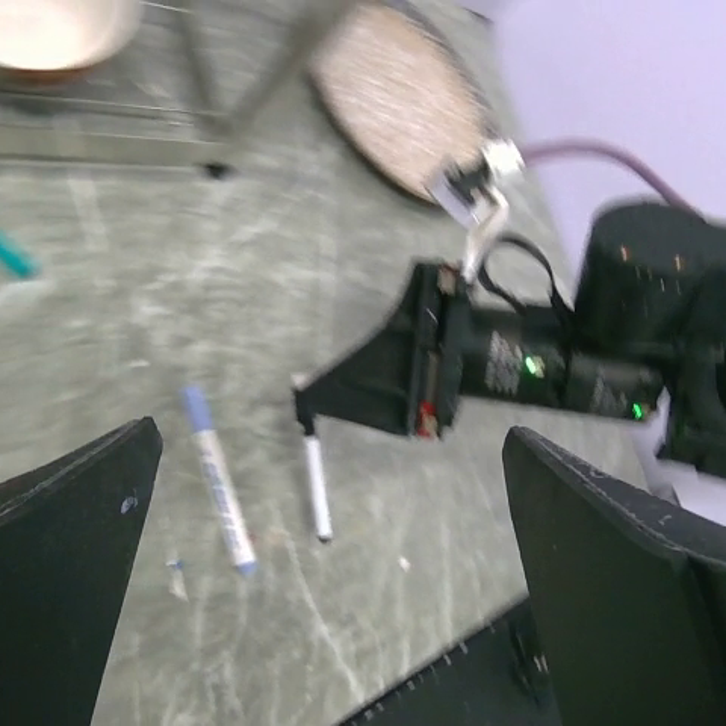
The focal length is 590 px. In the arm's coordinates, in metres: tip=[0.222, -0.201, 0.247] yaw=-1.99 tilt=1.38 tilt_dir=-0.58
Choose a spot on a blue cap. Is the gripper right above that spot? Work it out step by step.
Blue cap: pixel (197, 407)
Spot straight below the gripper: (66, 541)
Gap right in the image ≈ 0.058 m
Gap up in the image ≈ 0.088 m
Image right, in the arm's axes = (cos(yaw), sin(yaw)) = (cos(-1.99), sin(-1.99)) = (-0.407, -0.913)
Image up, in the arm's axes = (-sin(yaw), cos(yaw)) = (0.913, -0.407)
Move = gap right × image right + gap up × image up = 0.058 × (-0.407, -0.913) + 0.088 × (0.913, -0.407) = (0.057, -0.089) m
Goal = tip + move = (0.222, -0.201) + (0.057, -0.089) = (0.279, -0.290) m
Distance to move = √(0.057² + (-0.089)²) = 0.106 m
Lined up (within 0.02 m)? 0.106 ≥ 0.02, so no
